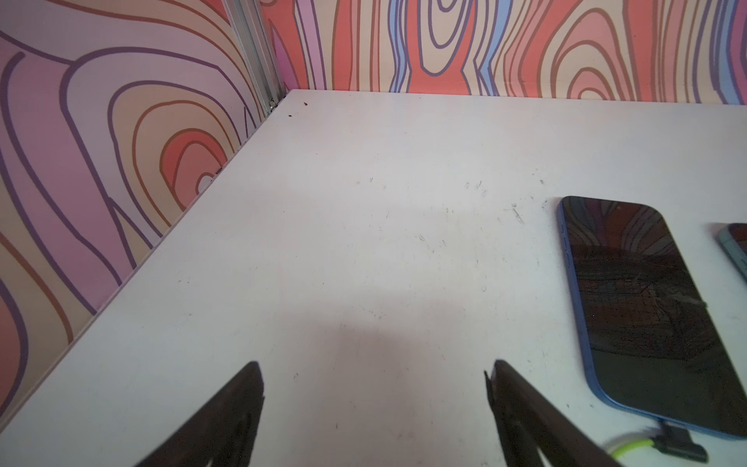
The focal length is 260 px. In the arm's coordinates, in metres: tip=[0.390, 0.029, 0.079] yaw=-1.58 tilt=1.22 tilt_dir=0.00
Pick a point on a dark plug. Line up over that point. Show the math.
Dark plug: pixel (679, 440)
Where the gripper would land: (379, 416)
Gap right in the image: about 0.146 m
Gap up in the image: about -0.014 m
Image right, in the arm's axes = (cos(yaw), sin(yaw)) = (cos(-1.58), sin(-1.58)) = (-0.009, -1.000)
Image up, in the arm's axes = (-sin(yaw), cos(yaw)) = (1.000, -0.009)
Move = gap right * image right + gap up * image up = 0.146 * (-0.009, -1.000) + (-0.014) * (1.000, -0.009) = (-0.015, -0.146) m
Target = tip + move = (0.390, 0.029) + (-0.015, -0.146) = (0.375, -0.117) m
Length of the move = sqrt((-0.015)^2 + (-0.146)^2) = 0.147 m
Lined up before the move (within 0.02 m)? 0.147 >= 0.02, so no
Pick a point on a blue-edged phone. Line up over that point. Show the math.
Blue-edged phone: pixel (647, 307)
Where the gripper would land: (379, 416)
Gap right in the image: about 0.171 m
Gap up in the image: about 0.049 m
Image right, in the arm's axes = (cos(yaw), sin(yaw)) = (cos(-1.58), sin(-1.58)) = (-0.009, -1.000)
Image up, in the arm's axes = (-sin(yaw), cos(yaw)) = (1.000, -0.009)
Move = gap right * image right + gap up * image up = 0.171 * (-0.009, -1.000) + 0.049 * (1.000, -0.009) = (0.047, -0.171) m
Target = tip + move = (0.390, 0.029) + (0.047, -0.171) = (0.437, -0.142) m
Length of the move = sqrt(0.047^2 + (-0.171)^2) = 0.177 m
Lined up before the move (within 0.02 m)? 0.177 >= 0.02, so no
